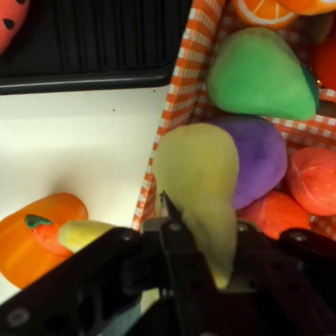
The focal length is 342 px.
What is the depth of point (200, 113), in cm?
29.9
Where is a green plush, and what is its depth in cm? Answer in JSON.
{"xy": [256, 74], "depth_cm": 22.3}
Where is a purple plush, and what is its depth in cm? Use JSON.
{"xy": [262, 158], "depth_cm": 23.9}
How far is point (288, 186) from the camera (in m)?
0.273
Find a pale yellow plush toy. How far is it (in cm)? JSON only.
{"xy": [197, 163], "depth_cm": 14.6}
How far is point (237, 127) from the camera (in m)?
0.246
